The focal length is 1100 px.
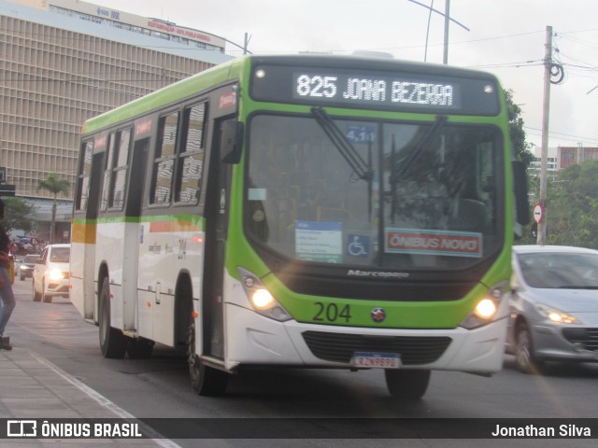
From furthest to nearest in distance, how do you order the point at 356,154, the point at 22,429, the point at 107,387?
the point at 107,387 → the point at 356,154 → the point at 22,429

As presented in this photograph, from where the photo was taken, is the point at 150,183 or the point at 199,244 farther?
the point at 150,183

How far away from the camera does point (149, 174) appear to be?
12633 millimetres

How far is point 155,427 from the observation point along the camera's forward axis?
28.3 feet

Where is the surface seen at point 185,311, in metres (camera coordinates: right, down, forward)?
(-1.13, 0.87, 11.00)

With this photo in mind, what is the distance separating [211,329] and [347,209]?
1809mm

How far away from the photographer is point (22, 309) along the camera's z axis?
96.1ft

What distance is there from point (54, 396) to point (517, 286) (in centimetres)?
728

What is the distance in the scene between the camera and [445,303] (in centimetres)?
926

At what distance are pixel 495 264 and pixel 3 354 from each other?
6752 mm

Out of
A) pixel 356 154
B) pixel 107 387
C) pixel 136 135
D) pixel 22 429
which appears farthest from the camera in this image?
pixel 136 135

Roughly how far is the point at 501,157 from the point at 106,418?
13.4ft

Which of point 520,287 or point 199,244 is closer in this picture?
point 199,244

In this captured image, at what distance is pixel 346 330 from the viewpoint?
9055mm

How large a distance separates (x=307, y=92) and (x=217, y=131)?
1.17 m

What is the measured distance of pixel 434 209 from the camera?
9422mm

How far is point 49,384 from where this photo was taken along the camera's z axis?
10531 mm

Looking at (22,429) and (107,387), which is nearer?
(22,429)

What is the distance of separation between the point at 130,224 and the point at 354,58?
15.5 feet

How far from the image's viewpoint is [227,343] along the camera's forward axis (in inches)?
365

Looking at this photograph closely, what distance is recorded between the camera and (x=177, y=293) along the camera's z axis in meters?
11.2

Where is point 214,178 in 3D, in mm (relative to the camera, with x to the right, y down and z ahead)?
(-784, -420, 10211)

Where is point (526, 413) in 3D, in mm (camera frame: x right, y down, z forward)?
(2129, 1780, 10312)
